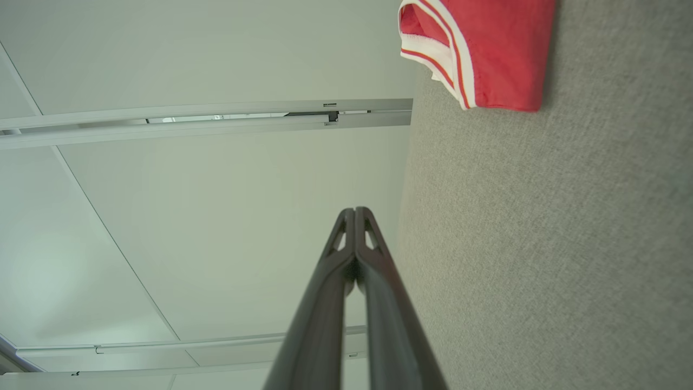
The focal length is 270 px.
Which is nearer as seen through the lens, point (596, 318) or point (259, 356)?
point (596, 318)

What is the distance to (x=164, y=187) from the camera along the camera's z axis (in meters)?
0.79

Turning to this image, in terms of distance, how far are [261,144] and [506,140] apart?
662 mm

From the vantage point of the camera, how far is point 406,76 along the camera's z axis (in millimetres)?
688

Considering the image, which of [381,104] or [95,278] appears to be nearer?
[381,104]

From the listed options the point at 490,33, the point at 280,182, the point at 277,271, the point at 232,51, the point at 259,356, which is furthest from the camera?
the point at 259,356

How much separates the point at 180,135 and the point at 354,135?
0.47 meters

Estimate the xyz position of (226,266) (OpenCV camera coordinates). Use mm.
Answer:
(-432, 263, 970)

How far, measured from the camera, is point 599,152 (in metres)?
0.12

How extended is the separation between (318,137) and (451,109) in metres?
0.52

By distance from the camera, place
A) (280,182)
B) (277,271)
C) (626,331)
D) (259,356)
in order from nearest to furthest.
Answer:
(626,331) < (280,182) < (277,271) < (259,356)

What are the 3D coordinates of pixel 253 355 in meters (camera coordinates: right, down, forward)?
(-0.442, 0.781, 1.284)

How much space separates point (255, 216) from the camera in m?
0.86

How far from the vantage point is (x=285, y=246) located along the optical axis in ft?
3.10

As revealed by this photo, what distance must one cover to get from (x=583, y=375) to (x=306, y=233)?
825 millimetres

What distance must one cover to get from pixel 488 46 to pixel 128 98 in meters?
0.82

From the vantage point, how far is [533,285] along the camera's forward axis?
0.549 ft

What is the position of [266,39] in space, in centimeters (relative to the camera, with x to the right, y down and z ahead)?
(-18.4, -36.3, 62.0)

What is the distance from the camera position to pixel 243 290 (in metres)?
1.04

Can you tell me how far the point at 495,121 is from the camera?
199 mm

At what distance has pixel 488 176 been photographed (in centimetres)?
21.0

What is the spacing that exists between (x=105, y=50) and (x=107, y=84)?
80 millimetres

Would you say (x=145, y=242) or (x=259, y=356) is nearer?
(x=145, y=242)
